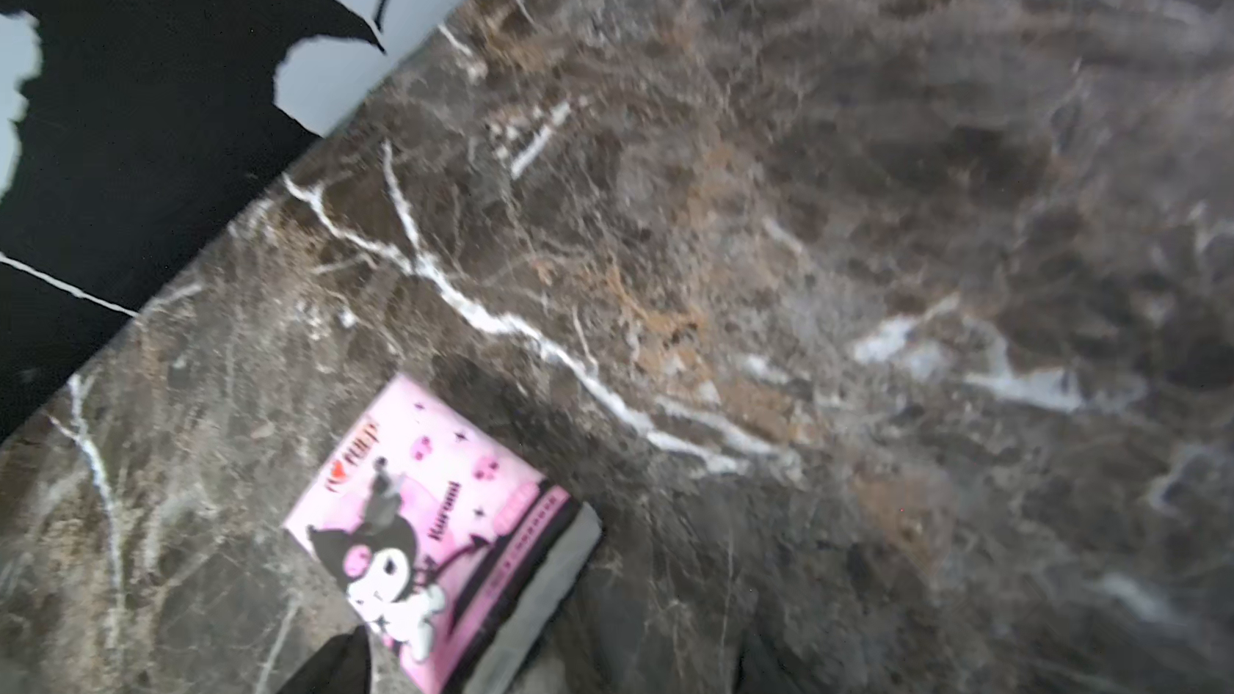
[request] Along whichever side is longest, how long is the pink cartoon pack?
[reply] 7.4cm.
[request] What's the distance from my viewpoint to the pink cartoon pack?
[reply] 11.9cm.
